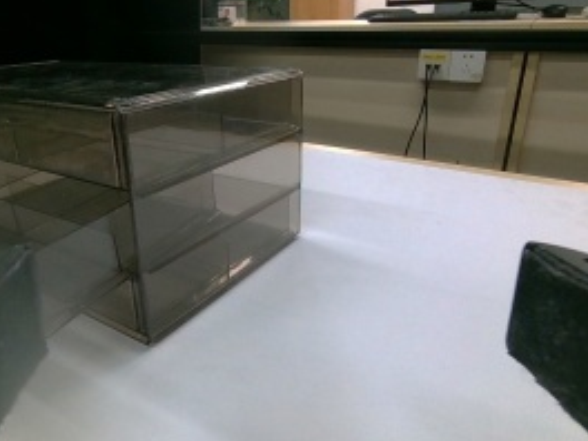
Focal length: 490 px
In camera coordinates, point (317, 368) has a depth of 20 cm.
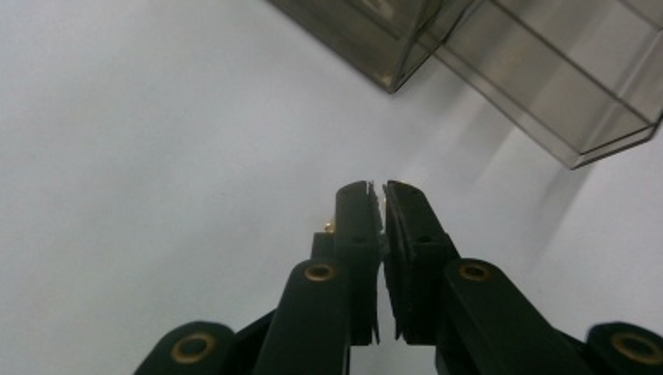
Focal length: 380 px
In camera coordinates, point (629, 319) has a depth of 15 cm.
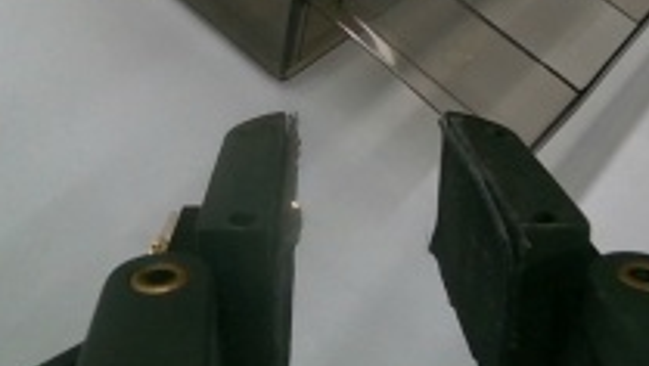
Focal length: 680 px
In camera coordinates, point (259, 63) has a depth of 21 cm.
